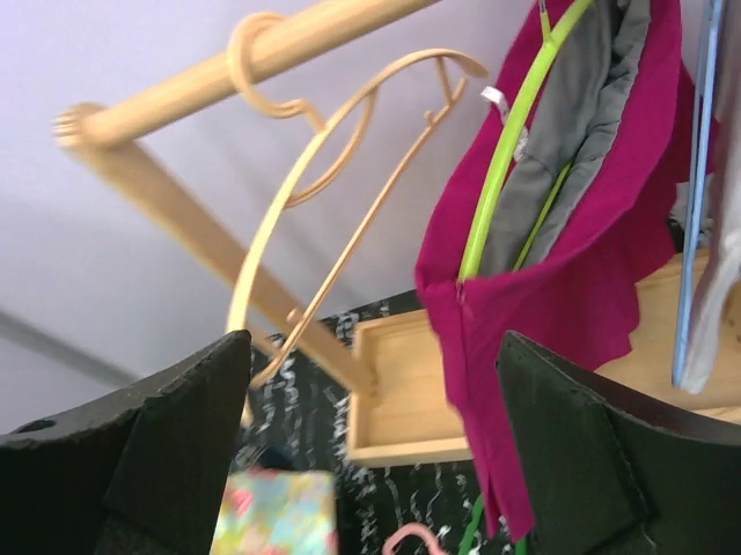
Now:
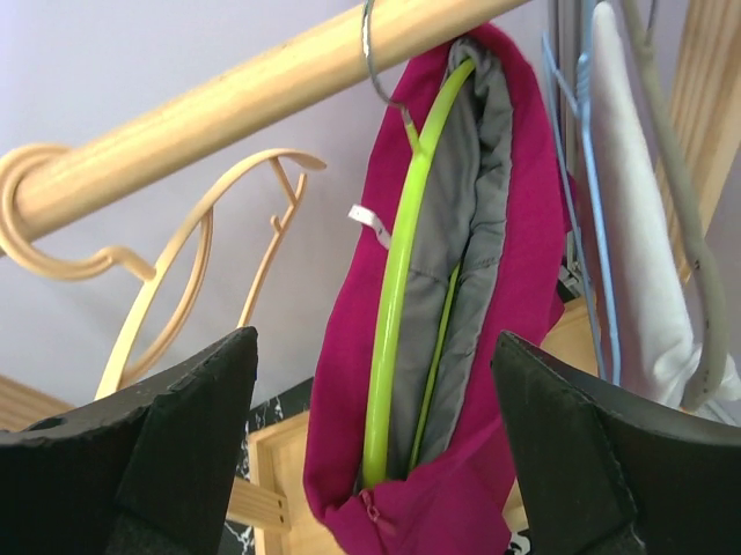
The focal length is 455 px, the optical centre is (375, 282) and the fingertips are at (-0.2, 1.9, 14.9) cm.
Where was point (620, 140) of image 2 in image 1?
out of view
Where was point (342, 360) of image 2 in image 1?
[455, 206]
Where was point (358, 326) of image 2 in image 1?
[472, 185]
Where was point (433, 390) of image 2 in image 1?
[526, 256]
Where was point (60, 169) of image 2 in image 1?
[280, 29]
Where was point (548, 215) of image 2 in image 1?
[659, 114]
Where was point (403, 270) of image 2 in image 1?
[515, 139]
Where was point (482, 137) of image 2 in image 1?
[615, 46]
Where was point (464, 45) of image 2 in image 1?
out of view
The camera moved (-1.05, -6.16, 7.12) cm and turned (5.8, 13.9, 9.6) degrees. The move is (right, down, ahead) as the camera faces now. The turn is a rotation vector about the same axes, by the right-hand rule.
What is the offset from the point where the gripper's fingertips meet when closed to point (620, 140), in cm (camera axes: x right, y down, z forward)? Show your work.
Same point in image 1: out of view, so can't triangulate
Depth by eye ≈ 28.1 cm
Right of the camera ≈ 15.3 cm
Down from the camera ≈ -8.9 cm
Offset = (right, down, depth) - fingertips = (15.3, -8.9, 28.1) - (-0.2, 1.9, 14.9) = (15.5, -10.8, 13.2) cm
Between the fingers? no
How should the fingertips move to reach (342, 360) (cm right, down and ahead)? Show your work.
Same point in image 1: (455, 206)
Lens distortion: small
Corrected for the turn = (455, 206) rotated by (-5.8, -13.9, -9.6) degrees = (334, 250)
Shift in y = 250 - 360 = -110 px
Pixels from centre = 250 - 282 = -32 px
Depth = (focal length * move down - pixels from centre * move ahead) / shift = (455 * (-6.16) - (-32) * 7.12) / (-110) = (-2802.8 - (-227.84)) / (-110) = -2574.96 / (-110) = 23.4 cm
Right of the camera = (x - centre x) * depth / focal length = (342 - 375) * 23.4 / 455 = -1.7 cm
Down from the camera = (y - centre y) * depth / focal length = (360 - 282) * 23.4 / 455 = 4.0 cm
Offset = (right, down, depth) - fingertips = (-1.7, 4.0, 23.4) - (-0.2, 1.9, 14.9) = (-1.5, 2.1, 8.5) cm
Between the fingers? no
